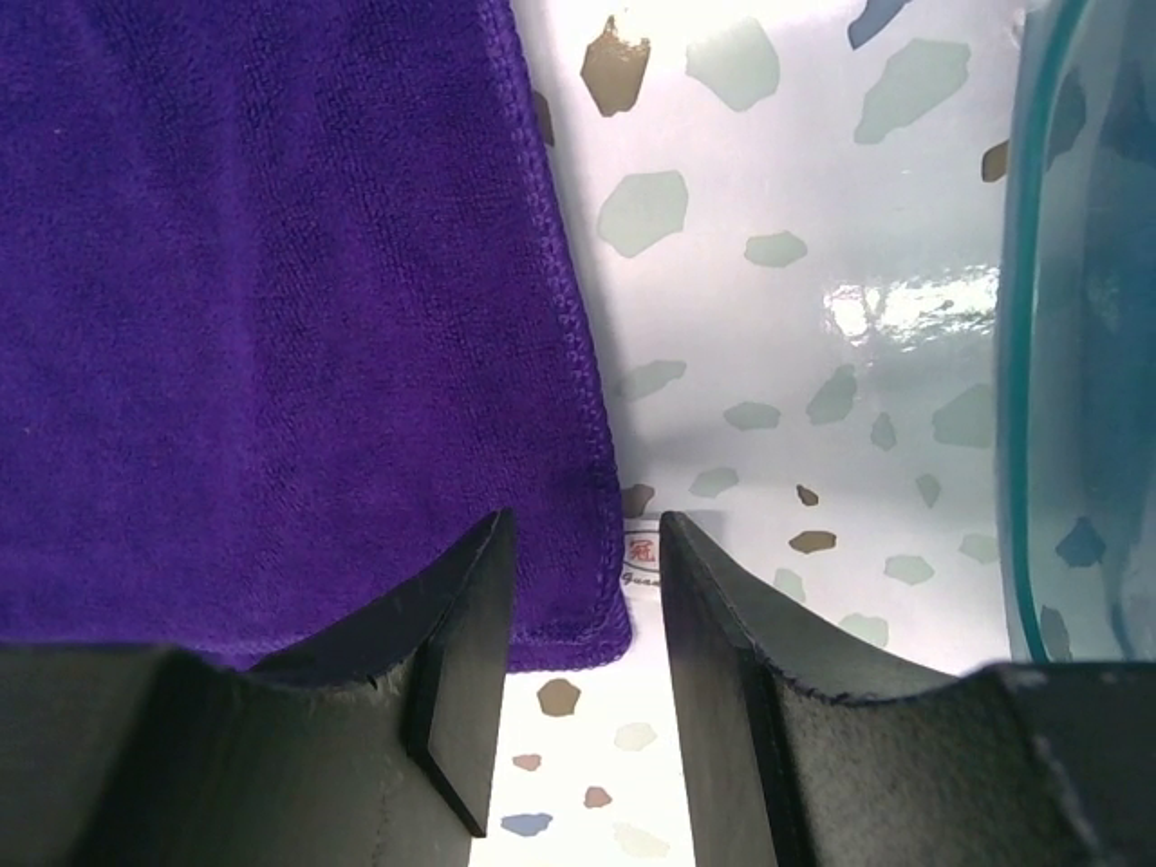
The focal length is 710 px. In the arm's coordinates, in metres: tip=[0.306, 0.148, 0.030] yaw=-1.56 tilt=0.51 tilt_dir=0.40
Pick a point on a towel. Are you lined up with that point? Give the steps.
Towel: pixel (295, 333)
Going straight down, the gripper lands at: (603, 490)
Error right in the picture ≈ -0.071 m
Error up in the picture ≈ 0.035 m
Picture right, in the arm's axes = (cos(yaw), sin(yaw)) = (cos(-1.56), sin(-1.56)) = (0.011, -1.000)
Picture up, in the arm's axes = (-sin(yaw), cos(yaw)) = (1.000, 0.011)
Move = error right × picture right + error up × picture up = -0.071 × (0.011, -1.000) + 0.035 × (1.000, 0.011) = (0.034, 0.071) m
Target = tip + move = (0.306, 0.148) + (0.034, 0.071) = (0.340, 0.219) m
Length of the move = √(0.034² + 0.071²) = 0.079 m
Lined up (within 0.02 m)? 0.079 ≥ 0.02, so no
